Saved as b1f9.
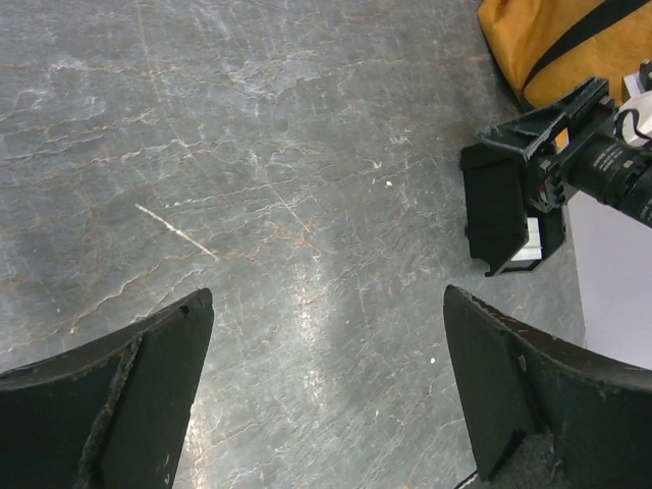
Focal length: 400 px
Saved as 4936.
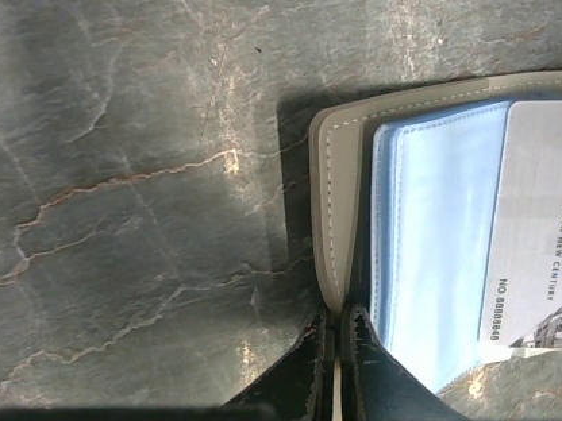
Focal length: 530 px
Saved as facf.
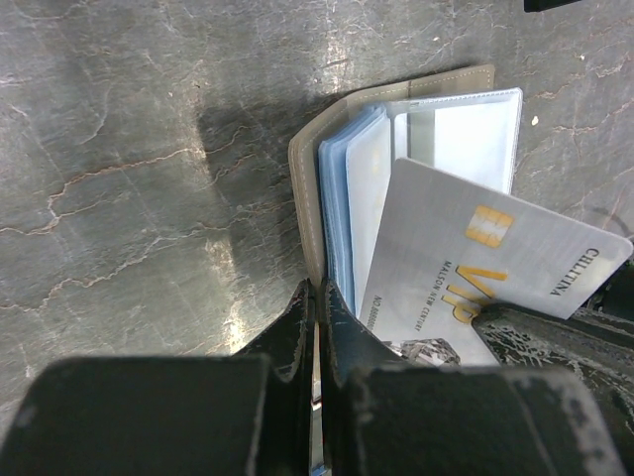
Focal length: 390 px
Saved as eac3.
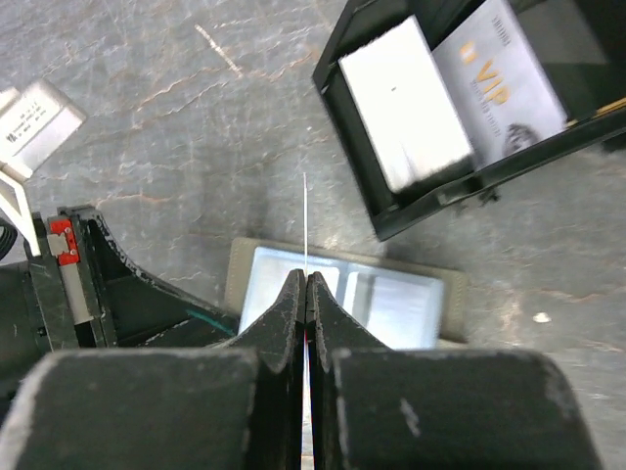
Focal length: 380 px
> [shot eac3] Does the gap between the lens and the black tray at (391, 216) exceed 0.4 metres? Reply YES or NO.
NO
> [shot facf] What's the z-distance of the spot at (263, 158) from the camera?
0.159 metres
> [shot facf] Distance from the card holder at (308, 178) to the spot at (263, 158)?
0.039 metres
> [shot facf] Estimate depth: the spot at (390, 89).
0.179 metres
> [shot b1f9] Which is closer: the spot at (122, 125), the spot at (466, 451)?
the spot at (122, 125)
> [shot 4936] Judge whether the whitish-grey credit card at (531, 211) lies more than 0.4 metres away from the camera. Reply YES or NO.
NO
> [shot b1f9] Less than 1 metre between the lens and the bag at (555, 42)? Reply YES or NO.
YES
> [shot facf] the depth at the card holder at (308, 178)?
0.128 metres
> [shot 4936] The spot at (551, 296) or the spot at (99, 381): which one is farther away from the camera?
the spot at (551, 296)
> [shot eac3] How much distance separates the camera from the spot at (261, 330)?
0.091 metres
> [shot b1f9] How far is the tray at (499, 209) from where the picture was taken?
0.476 metres
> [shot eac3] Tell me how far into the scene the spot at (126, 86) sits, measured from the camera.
0.344 metres
